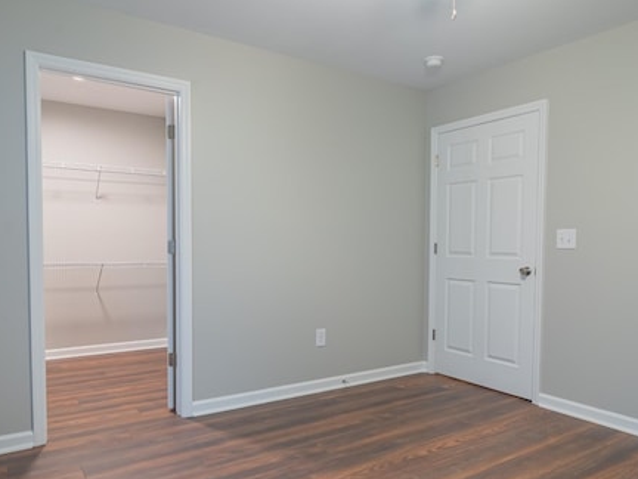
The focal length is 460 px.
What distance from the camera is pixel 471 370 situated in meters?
3.54

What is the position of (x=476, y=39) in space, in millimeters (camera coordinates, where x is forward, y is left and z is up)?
(2937, -972, 1232)

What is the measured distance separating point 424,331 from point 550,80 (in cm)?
210

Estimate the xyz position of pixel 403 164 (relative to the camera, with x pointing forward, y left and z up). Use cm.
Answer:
(383, -70, 60)

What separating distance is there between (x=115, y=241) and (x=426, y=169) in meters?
3.11

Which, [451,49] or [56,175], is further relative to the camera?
[56,175]

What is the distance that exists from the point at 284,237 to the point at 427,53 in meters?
1.56

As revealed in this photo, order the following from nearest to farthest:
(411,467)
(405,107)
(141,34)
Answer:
(411,467) < (141,34) < (405,107)

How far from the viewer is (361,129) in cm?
360

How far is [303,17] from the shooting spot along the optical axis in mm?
2671

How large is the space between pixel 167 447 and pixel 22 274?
3.85 feet

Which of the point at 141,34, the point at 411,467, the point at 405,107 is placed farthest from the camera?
the point at 405,107

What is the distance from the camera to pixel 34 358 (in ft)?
7.77

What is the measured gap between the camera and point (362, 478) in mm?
2058

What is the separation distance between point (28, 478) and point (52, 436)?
49 centimetres

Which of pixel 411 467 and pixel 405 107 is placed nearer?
pixel 411 467

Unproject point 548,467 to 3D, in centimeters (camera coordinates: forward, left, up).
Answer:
(218, -111, -111)

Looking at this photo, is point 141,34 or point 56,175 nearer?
point 141,34

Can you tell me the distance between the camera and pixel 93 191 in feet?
14.9

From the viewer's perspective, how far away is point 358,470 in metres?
2.13

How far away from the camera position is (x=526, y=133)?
10.5 ft

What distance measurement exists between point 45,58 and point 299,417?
246cm

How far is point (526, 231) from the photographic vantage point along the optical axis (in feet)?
10.5
